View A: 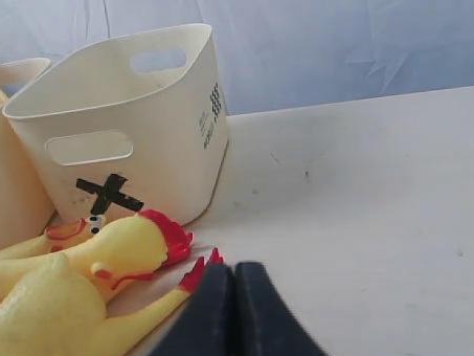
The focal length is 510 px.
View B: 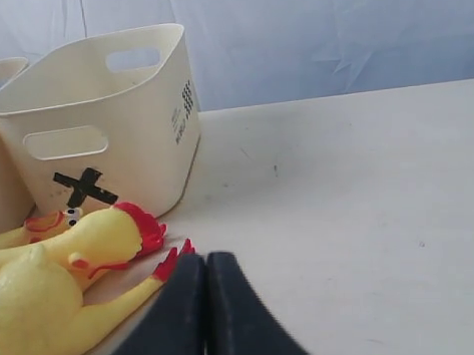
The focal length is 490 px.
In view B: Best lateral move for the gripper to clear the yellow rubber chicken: right.
